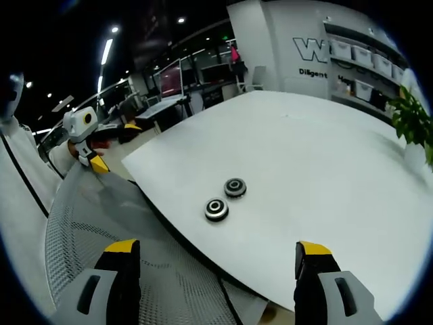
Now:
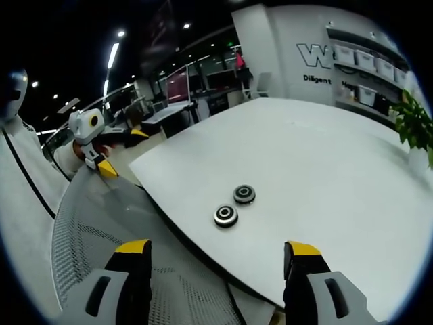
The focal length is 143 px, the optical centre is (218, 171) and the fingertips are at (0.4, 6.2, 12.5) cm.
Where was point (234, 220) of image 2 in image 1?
[224, 213]
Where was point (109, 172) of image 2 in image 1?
[101, 168]
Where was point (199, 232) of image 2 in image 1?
[190, 227]
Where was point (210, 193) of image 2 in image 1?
[201, 187]
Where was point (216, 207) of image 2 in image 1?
[207, 201]
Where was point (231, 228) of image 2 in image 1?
[222, 222]
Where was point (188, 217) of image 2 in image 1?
[179, 212]
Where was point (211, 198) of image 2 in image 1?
[201, 191]
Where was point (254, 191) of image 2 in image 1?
[245, 184]
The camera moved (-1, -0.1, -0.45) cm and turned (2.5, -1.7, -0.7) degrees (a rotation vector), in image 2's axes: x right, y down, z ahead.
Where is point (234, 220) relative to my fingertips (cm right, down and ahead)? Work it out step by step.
Same point in image 1: (224, 213)
Lens distortion: small
With the camera's turn undone = (224, 213) rotated by (-2.5, 1.7, 0.7) degrees = (228, 220)
Disparity in x = 228 - 234 = -6 px, too small to triangulate
Depth ≈ 23.0 cm
Right of the camera ≈ 2.7 cm
Down from the camera ≈ 8.1 cm
Offset = (right, down, depth) - fingertips = (2.7, 8.1, 23.0) - (0.4, 6.2, 12.5) = (2.3, 1.9, 10.5) cm
Is that point where the fingertips would close? no
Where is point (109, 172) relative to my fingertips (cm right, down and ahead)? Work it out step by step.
Same point in image 1: (101, 168)
Lens distortion: too large to triangulate
Depth ≈ 20.6 cm
Right of the camera ≈ -19.9 cm
Down from the camera ≈ 0.3 cm
Offset = (right, down, depth) - fingertips = (-19.9, 0.3, 20.6) - (0.4, 6.2, 12.5) = (-20.3, -5.9, 8.1) cm
Is that point where the fingertips would close? no
